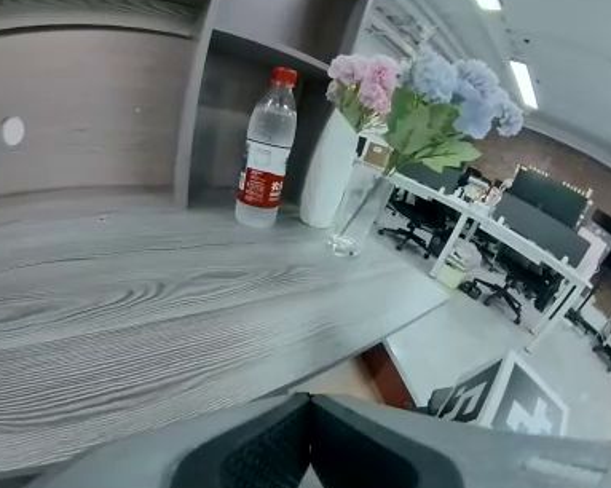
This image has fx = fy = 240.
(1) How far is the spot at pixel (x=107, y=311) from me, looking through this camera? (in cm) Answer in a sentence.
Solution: In camera coordinates, the spot at pixel (x=107, y=311) has a depth of 15.9 centimeters.
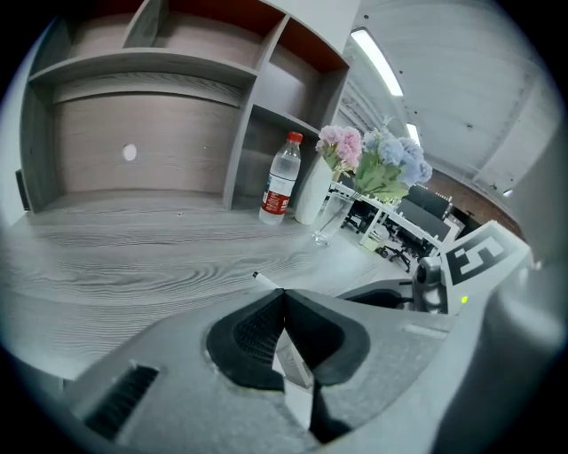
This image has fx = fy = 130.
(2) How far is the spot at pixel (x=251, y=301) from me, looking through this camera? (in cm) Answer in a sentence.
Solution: In camera coordinates, the spot at pixel (x=251, y=301) has a depth of 8.3 centimeters.
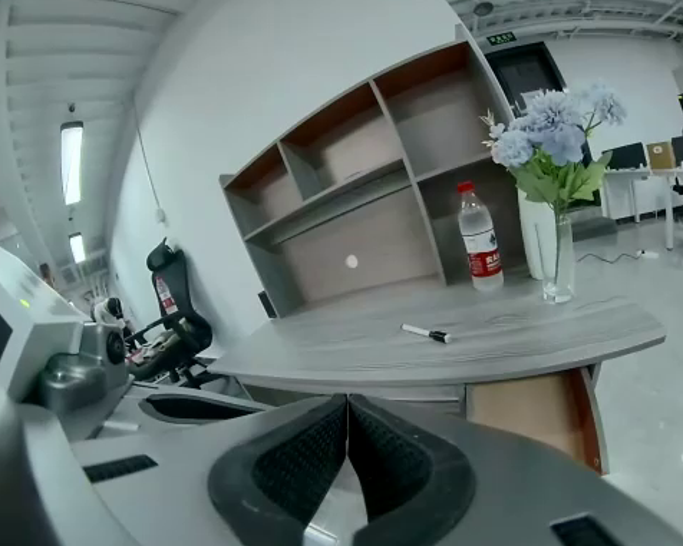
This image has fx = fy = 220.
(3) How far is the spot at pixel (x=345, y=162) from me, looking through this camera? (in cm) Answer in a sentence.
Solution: In camera coordinates, the spot at pixel (x=345, y=162) has a depth of 66.7 centimeters.
